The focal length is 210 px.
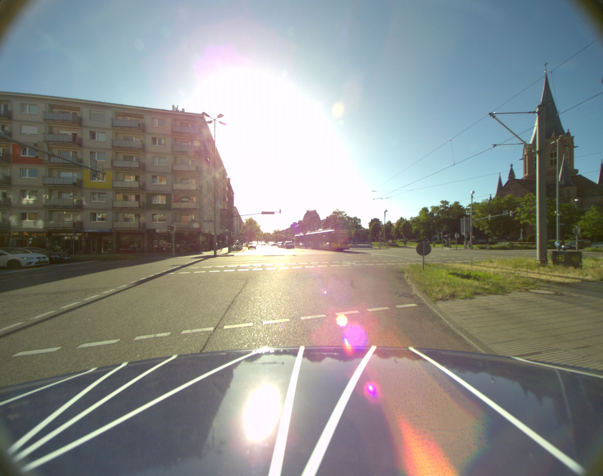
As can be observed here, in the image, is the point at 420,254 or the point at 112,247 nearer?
the point at 420,254

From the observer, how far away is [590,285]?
6832 mm

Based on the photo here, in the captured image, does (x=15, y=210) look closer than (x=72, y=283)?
No

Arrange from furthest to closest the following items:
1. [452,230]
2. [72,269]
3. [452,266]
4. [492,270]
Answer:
[452,230] > [72,269] > [452,266] > [492,270]

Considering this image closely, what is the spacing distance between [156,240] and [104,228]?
6.21 meters

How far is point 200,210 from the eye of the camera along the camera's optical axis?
3198 centimetres

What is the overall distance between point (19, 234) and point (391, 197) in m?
45.8

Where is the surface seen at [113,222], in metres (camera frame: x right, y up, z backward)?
(-25.83, 2.40, -28.90)

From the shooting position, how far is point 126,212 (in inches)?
1192

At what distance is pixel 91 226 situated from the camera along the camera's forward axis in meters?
29.0

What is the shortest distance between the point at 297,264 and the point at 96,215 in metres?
32.4

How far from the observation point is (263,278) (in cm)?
914

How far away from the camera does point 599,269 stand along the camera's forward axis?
896cm

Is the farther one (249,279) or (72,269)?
(72,269)

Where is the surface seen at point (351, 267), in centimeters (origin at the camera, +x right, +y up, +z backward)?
(259, -146, -1131)

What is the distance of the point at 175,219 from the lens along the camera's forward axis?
1248 inches

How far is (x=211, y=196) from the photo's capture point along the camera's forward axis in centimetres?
3799

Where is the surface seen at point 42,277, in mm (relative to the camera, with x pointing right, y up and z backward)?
(-13275, -1886, -10804)

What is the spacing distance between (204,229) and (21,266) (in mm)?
19962

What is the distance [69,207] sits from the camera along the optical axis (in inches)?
1097

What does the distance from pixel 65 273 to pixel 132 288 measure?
8360 mm

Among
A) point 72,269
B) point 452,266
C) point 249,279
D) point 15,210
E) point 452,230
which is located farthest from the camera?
point 452,230

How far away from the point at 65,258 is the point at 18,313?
633 inches
